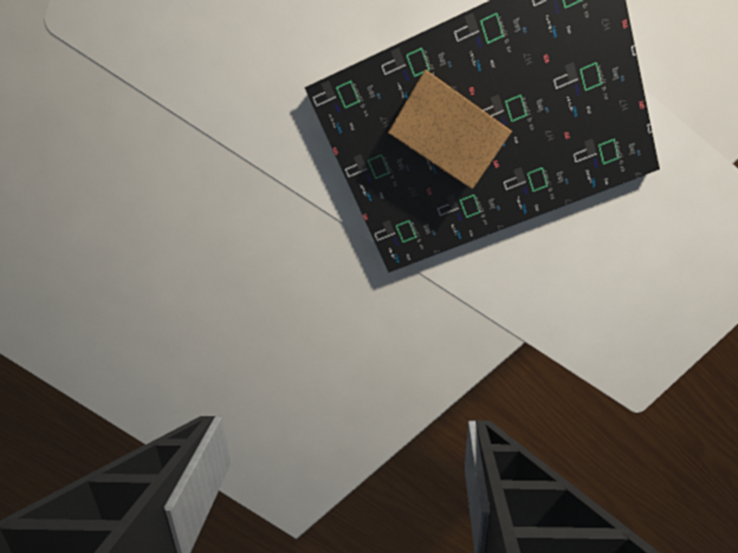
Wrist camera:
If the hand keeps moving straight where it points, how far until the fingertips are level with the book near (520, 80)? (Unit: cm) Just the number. 31.3
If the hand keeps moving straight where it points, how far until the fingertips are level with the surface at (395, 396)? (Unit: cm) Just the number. 32.6
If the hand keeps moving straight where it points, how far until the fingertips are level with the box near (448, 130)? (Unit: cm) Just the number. 28.1
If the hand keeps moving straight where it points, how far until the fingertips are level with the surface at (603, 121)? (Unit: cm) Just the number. 31.1
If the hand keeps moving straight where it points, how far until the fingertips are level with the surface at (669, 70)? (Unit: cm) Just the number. 32.9
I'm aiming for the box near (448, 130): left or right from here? right
